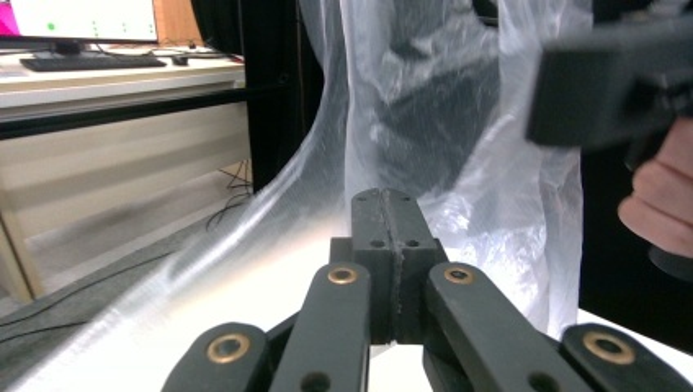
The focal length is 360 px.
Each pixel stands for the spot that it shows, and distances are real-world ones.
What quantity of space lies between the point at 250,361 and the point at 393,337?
4.0 cm

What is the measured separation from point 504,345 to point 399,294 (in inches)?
1.14

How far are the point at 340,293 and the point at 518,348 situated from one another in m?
0.030

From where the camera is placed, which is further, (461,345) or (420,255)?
(420,255)

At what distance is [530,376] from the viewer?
4.8 centimetres

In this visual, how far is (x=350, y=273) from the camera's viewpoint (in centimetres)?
7.2

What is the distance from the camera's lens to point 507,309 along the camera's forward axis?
62 mm

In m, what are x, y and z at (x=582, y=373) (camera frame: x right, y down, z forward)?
(0.035, 0.026, 0.052)

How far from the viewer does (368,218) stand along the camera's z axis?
9.6 centimetres

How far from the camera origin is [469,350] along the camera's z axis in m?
0.054

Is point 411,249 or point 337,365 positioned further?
point 411,249

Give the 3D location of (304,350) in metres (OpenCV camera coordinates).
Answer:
(-0.006, 0.023, 0.052)

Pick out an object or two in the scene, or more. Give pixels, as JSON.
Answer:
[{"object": "monitor", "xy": [80, 18]}]

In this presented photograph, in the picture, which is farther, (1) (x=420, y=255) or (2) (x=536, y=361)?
(1) (x=420, y=255)

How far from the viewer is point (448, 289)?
0.067 meters

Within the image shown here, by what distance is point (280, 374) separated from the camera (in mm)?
48

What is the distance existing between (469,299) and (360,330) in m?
0.022

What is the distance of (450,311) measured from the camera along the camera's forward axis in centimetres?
6.1
